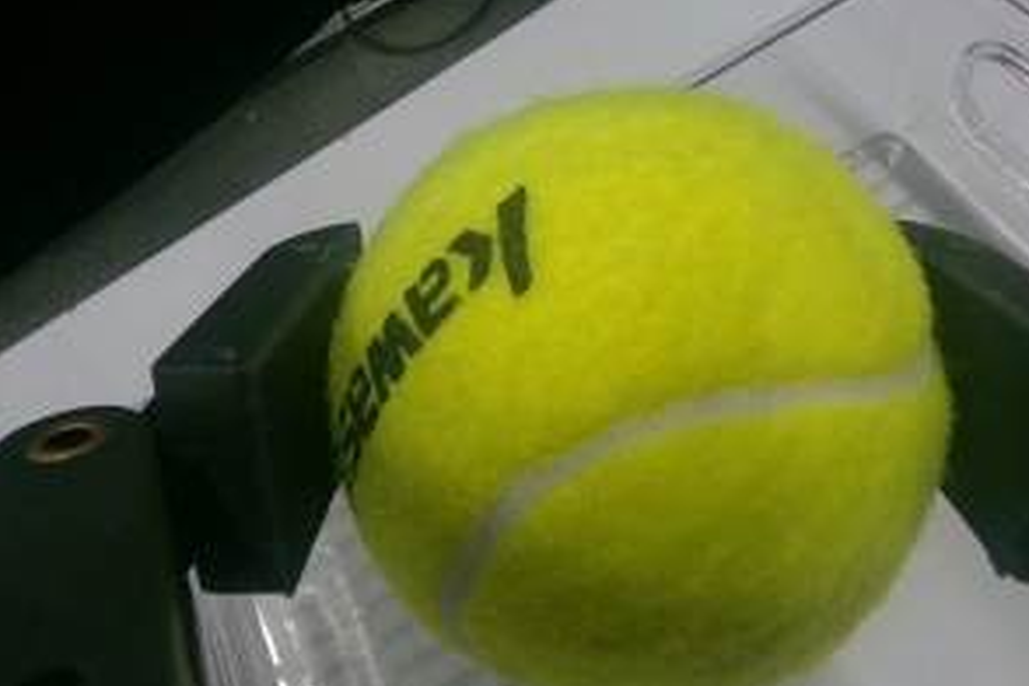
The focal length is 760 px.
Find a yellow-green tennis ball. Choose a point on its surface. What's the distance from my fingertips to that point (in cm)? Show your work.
Where the fingertips would meet: pixel (625, 334), depth ≈ 11.2 cm
Yellow-green tennis ball: pixel (642, 393), depth ≈ 6.1 cm
Forward = object depth − fingertip depth = 6.1 − 11.2 = -5.1 cm
Right of the fingertips ≈ -0.3 cm
Down from the fingertips ≈ 0.2 cm
Total distance = √(forward² + right² + down²) = √((-5.1)² + (-0.3)² + 0.2²) = 5.1 cm
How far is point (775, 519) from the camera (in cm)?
6.3
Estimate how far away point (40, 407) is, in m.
0.279
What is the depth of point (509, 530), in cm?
6.5
